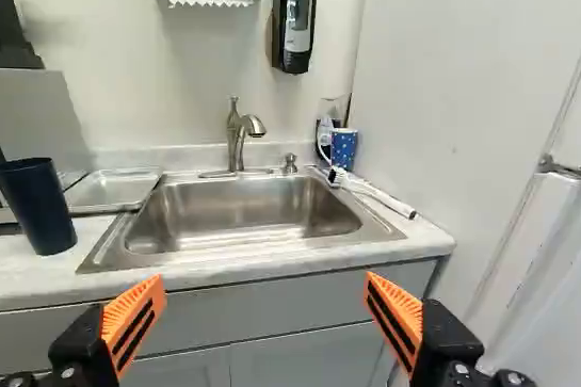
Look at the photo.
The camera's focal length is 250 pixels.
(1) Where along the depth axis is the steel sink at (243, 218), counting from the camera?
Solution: 83.1 centimetres
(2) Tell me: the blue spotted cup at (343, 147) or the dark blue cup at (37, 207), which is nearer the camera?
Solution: the dark blue cup
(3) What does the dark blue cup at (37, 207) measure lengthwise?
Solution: 17.4 centimetres
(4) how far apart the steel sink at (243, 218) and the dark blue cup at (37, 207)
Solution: 52.5 centimetres
